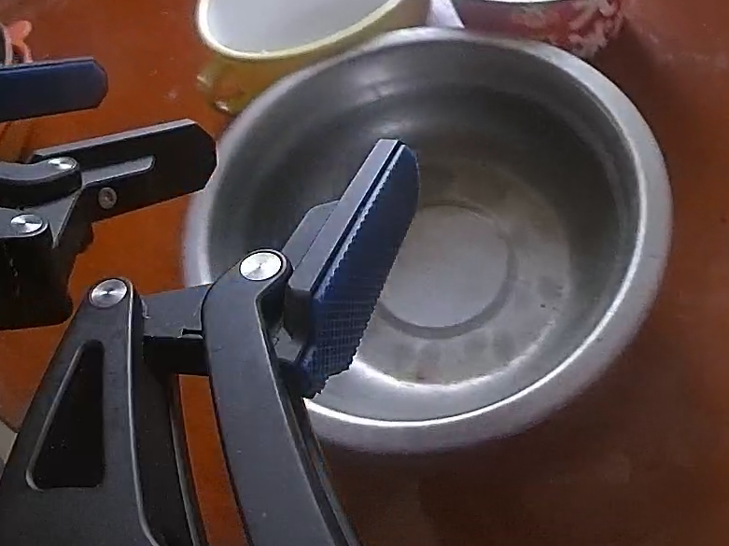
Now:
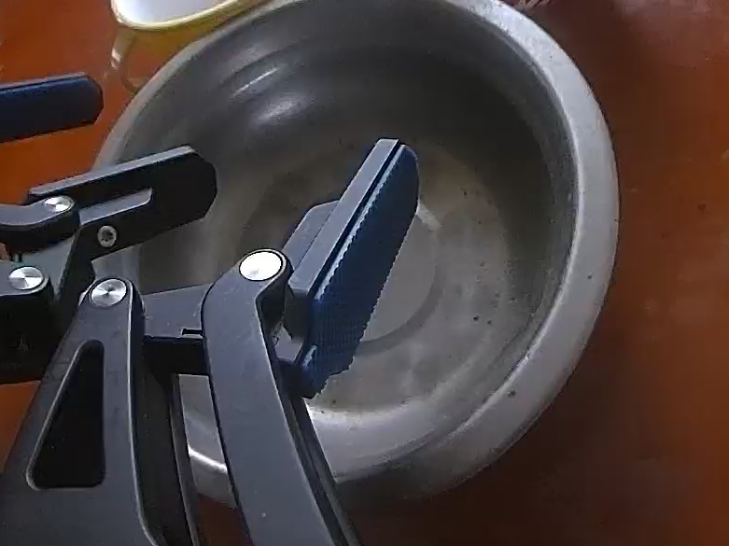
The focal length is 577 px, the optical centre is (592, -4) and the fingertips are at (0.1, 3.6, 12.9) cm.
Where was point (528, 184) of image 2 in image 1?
[588, 201]
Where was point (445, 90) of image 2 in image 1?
[517, 123]
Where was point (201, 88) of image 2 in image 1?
[296, 116]
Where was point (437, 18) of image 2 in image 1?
[514, 64]
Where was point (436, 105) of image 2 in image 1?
[507, 135]
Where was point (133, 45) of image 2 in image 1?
[224, 72]
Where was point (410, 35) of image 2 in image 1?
[489, 77]
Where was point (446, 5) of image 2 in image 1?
[523, 53]
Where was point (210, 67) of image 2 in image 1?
[305, 99]
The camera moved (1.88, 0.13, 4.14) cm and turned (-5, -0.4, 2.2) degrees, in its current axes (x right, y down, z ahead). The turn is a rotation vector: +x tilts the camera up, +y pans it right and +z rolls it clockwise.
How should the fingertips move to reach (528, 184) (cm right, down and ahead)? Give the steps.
Same point in image 1: (588, 201)
Lens distortion: small
Corrected for the turn = (588, 201) rotated by (5, 0.4, -2.2) degrees = (599, 146)
Parallax in x = 599 - 528 = 71 px
Pixels from centre = 599 - 592 = 7 px
Depth = (focal length * move right - pixels from centre * move ahead) / parallax = (577 * 1.88 - 7 * 4.14) / 71 = (1084.76 - 28.98) / 71 = 1055.78 / 71 = 14.9 cm
Right of the camera ~ -1.7 cm
Down from the camera ~ 5.1 cm
Offset = (right, down, depth) - fingertips = (-1.7, 5.1, 14.9) - (0.1, 3.6, 12.9) = (-1.8, 1.5, 2.0) cm
Between the fingers? no
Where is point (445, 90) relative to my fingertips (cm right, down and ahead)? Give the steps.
Same point in image 1: (517, 123)
Lens distortion: small
Corrected for the turn = (517, 123) rotated by (5, 0.4, -2.2) degrees = (526, 74)
Parallax in x = 526 - 445 = 81 px
Pixels from centre = 526 - 592 = -66 px
Depth = (focal length * move right - pixels from centre * move ahead) / parallax = (577 * 1.88 - (-66) * 4.14) / 81 = (1084.76 - (-273.24)) / 81 = 1358 / 81 = 16.8 cm
Right of the camera ~ -4.4 cm
Down from the camera ~ 2.8 cm
Offset = (right, down, depth) - fingertips = (-4.4, 2.8, 16.8) - (0.1, 3.6, 12.9) = (-4.5, -0.8, 3.9) cm
Between the fingers? no
